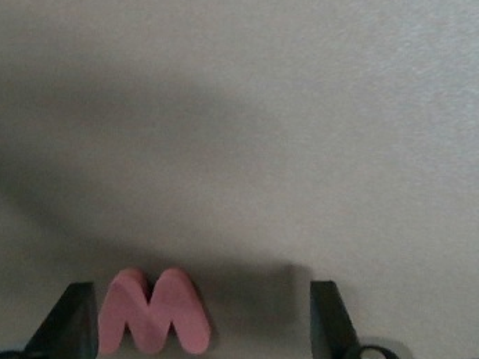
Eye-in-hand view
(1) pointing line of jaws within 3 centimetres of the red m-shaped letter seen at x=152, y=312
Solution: yes
